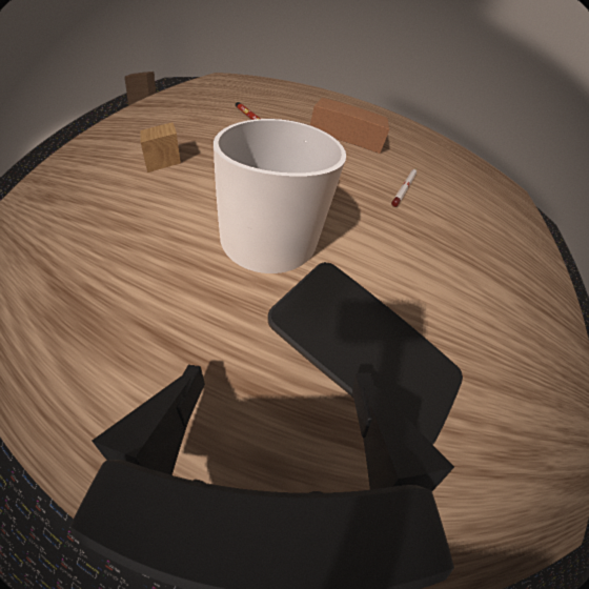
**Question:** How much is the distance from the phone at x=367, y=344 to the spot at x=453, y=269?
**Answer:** 15.1 centimetres.

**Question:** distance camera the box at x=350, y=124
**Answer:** 31.6 centimetres.

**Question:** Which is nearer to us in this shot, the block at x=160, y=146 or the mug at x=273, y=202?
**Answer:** The mug.

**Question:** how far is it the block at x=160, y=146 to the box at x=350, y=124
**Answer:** 26.8 centimetres.

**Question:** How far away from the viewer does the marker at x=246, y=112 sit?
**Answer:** 34.3 centimetres.

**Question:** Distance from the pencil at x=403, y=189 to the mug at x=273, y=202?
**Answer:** 22.3 centimetres.

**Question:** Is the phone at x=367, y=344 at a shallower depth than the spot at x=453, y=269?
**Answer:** Yes.

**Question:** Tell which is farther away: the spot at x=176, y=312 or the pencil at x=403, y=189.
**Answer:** The pencil at x=403, y=189.

